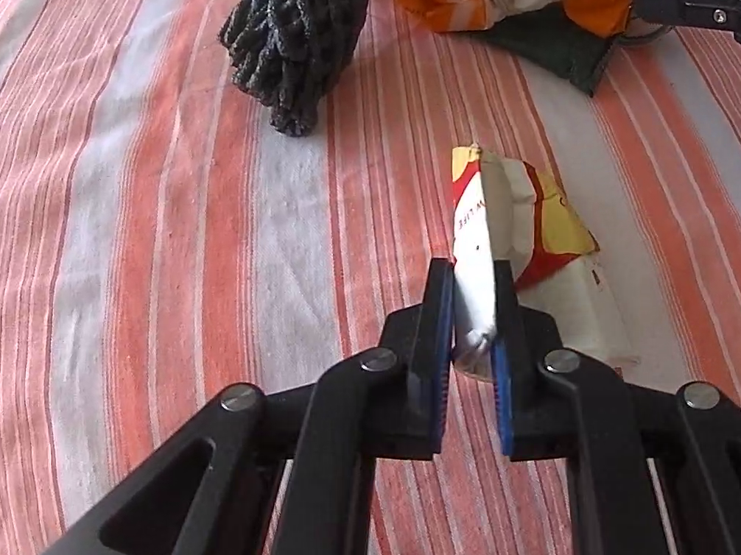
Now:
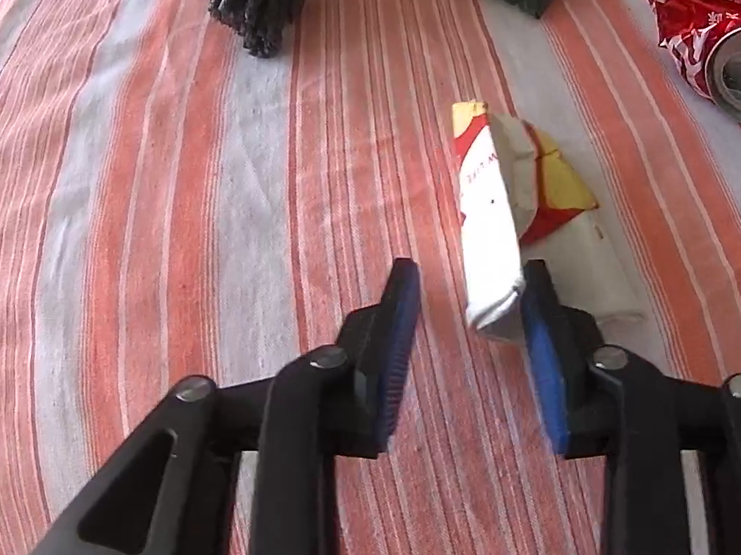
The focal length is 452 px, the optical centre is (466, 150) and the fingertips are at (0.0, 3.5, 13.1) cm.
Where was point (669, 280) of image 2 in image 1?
[711, 375]
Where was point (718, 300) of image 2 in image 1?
out of view
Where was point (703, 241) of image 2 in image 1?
out of view
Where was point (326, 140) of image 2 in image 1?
[375, 245]
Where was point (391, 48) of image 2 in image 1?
[437, 133]
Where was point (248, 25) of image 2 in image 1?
[282, 108]
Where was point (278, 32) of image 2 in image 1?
[313, 112]
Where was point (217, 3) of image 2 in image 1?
[245, 78]
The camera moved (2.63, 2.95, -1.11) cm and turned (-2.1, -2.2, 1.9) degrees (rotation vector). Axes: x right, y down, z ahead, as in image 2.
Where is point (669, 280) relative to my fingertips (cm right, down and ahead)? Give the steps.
In image 1: (711, 375)
Lens distortion: too large to triangulate
Estimated depth ≈ 13.9 cm
Right of the camera ≈ 7.0 cm
Down from the camera ≈ 4.4 cm
Offset = (right, down, depth) - fingertips = (7.0, 4.4, 13.9) - (0.0, 3.5, 13.1) = (7.0, 0.9, 0.8) cm
If I closed now, would that point be between the fingertips? no
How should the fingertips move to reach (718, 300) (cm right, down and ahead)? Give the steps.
In image 1: out of view, so can't triangulate
Estimated depth ≈ 13.7 cm
Right of the camera ≈ 9.0 cm
Down from the camera ≈ 5.3 cm
Offset = (right, down, depth) - fingertips = (9.0, 5.3, 13.7) - (0.0, 3.5, 13.1) = (9.0, 1.8, 0.6) cm
If I closed now, would that point be between the fingertips? no
